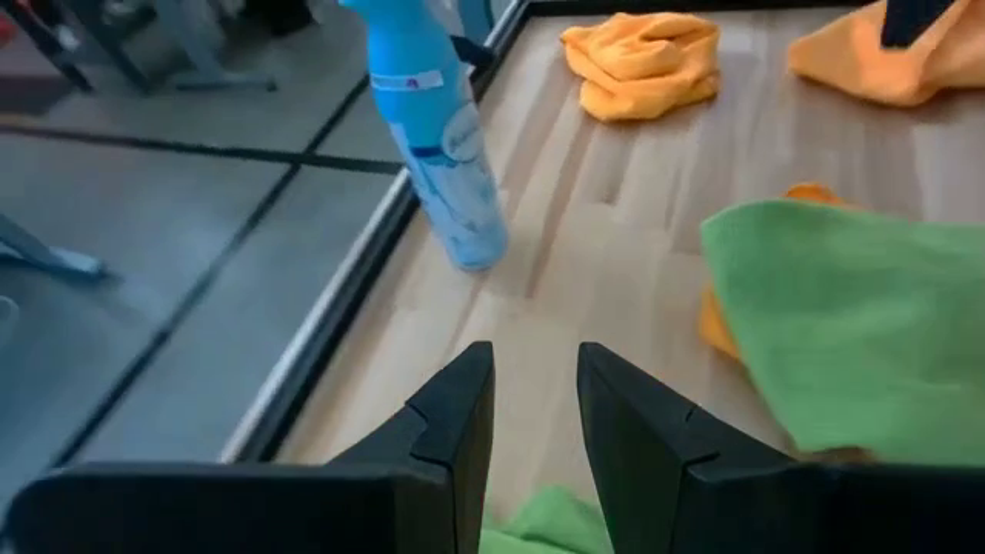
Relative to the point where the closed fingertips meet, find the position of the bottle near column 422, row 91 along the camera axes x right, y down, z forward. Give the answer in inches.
(-2.1, -5.2, 7.2)

